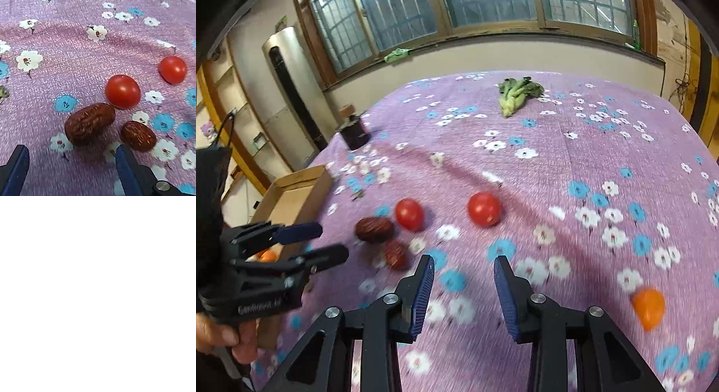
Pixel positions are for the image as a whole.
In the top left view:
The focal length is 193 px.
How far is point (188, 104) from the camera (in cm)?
18.1
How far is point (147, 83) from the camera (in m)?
0.19
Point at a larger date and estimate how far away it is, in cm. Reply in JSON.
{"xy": [89, 123], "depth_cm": 14.5}
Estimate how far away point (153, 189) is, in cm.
7.3
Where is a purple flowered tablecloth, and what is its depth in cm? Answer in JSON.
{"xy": [69, 43], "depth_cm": 21.3}
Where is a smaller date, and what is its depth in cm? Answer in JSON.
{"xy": [138, 136], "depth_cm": 14.8}
